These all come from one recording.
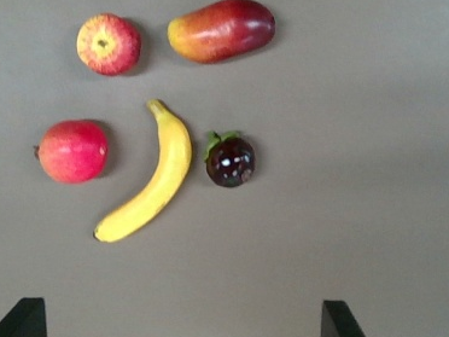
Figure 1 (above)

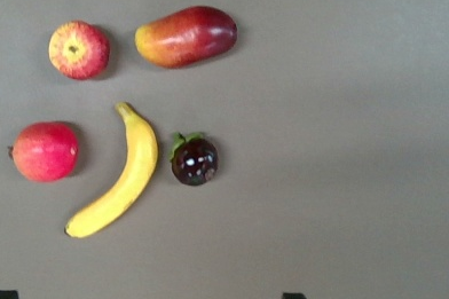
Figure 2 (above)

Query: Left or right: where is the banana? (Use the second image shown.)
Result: Left
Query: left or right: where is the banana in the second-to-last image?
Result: Left
